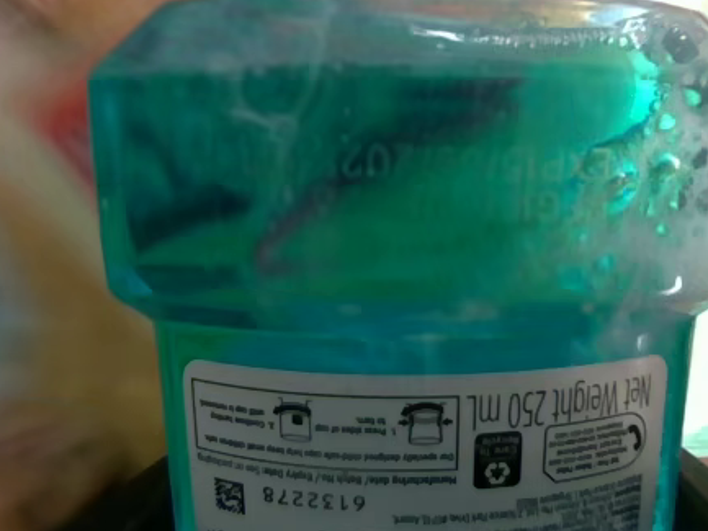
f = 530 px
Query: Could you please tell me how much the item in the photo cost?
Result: Sorry, I can't tell its price from the photo.
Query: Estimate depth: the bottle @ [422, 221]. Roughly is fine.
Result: 2 inches
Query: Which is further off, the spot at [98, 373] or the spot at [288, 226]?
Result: the spot at [98, 373]
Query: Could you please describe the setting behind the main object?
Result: The background is too blurry to identify, with mostly tan and brown tones and a patch of red at the left.
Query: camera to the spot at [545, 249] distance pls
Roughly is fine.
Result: 2 inches
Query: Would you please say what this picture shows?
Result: The picture shows a close-up of an upside-down clear plastic bottle of blue-green liquid with a white printed label, against a blurry background.
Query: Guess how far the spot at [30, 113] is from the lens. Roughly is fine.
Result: 5 inches
